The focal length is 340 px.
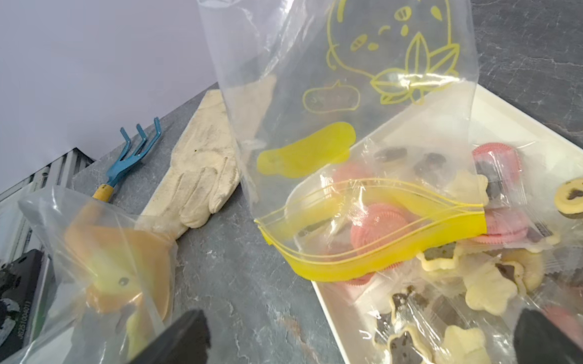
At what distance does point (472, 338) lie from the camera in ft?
0.618

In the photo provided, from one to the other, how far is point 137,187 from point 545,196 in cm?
49.5

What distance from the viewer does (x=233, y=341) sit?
0.312 meters

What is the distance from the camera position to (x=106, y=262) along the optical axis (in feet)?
1.126

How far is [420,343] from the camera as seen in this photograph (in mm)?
207

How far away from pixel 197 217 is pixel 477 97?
325 millimetres

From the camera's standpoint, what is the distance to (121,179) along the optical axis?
1.814ft

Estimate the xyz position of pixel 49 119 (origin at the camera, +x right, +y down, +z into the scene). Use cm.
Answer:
(-38.9, -10.2, 63.8)

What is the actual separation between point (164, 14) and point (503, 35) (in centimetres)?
50.4

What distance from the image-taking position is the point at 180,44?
59.2 cm

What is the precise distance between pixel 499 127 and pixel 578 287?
0.501 ft

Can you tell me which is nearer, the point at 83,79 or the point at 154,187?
the point at 154,187

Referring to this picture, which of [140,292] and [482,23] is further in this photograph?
[482,23]

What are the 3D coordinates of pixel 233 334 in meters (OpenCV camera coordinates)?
(-0.045, 0.118, 0.316)

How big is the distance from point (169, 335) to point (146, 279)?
278 mm

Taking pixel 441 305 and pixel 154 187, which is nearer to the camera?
pixel 441 305

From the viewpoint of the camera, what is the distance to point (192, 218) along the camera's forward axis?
0.409 meters

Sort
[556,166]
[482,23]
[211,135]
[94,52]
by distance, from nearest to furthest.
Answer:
[556,166], [482,23], [211,135], [94,52]

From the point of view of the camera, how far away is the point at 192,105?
604 mm

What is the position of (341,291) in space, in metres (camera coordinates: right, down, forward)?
(0.043, 0.082, 0.281)

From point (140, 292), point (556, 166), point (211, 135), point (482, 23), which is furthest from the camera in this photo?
point (211, 135)

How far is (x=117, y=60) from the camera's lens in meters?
0.589

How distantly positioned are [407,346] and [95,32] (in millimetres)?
589
